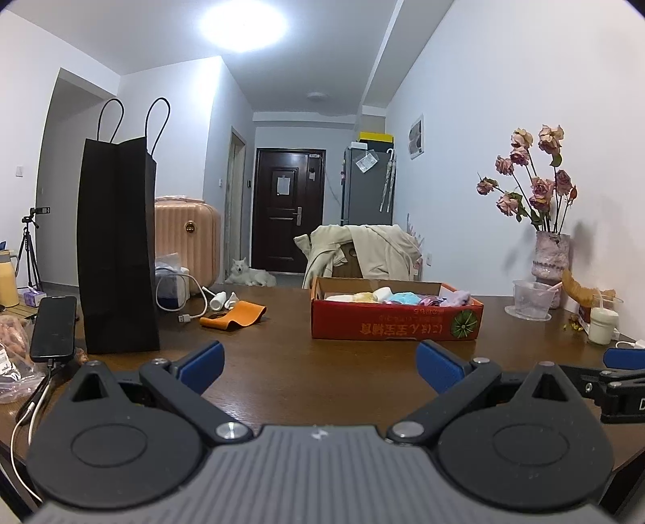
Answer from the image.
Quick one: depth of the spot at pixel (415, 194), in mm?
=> 2508 millimeters
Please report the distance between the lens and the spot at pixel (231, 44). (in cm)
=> 231.3 centimeters
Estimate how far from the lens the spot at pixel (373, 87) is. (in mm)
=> 3036 millimeters
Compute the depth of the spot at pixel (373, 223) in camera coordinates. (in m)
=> 3.315 meters
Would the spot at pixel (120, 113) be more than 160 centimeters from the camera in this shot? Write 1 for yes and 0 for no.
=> 1
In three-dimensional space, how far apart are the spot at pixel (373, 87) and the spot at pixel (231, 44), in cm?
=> 168.5 centimeters
